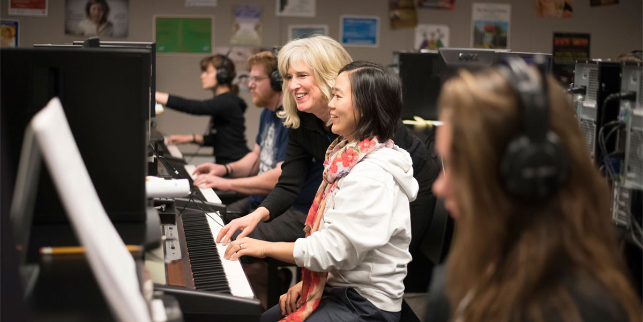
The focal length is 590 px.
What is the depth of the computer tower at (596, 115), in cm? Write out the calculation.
Edge pixels: (603, 61), (596, 160)
Actual size across the line of sight ≈ 28.1 cm
Apparent size = √((603 - 596)² + (160 - 61)²) = 99 px
Depth = focal length × actual size / apparent size = 590 × 28.1 / 99 = 167.5 cm
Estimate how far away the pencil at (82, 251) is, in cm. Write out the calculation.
Edge pixels: (39, 251), (143, 248)
Actual size across the line of sight ≈ 17.1 cm
Apparent size = √((143 - 39)² + (251 - 248)²) = 104 px
Depth = focal length × actual size / apparent size = 590 × 17.1 / 104 = 97.0 cm
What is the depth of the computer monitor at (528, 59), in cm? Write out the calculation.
Edge pixels: (494, 55), (552, 63)
Actual size across the line of sight ≈ 19.9 cm
Apparent size = √((552 - 494)² + (63 - 55)²) = 59 px
Depth = focal length × actual size / apparent size = 590 × 19.9 / 59 = 199.0 cm
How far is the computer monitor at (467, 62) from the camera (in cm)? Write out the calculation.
Edge pixels: (440, 65), (492, 61)
Actual size across the line of sight ≈ 20.3 cm
Apparent size = √((492 - 440)² + (65 - 61)²) = 52 px
Depth = focal length × actual size / apparent size = 590 × 20.3 / 52 = 230.3 cm
